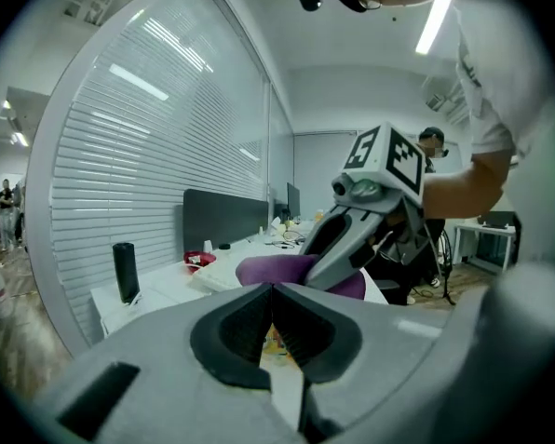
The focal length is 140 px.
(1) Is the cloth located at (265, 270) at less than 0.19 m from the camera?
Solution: yes
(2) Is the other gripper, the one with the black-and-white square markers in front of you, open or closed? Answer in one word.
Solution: Closed
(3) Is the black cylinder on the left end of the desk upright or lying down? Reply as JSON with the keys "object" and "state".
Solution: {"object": "black cylinder", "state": "upright"}
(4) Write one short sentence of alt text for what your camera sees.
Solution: A hand-held gripper with square markers handles a purple item beside an office desk with monitors.
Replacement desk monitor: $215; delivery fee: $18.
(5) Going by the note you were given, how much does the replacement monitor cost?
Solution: $215
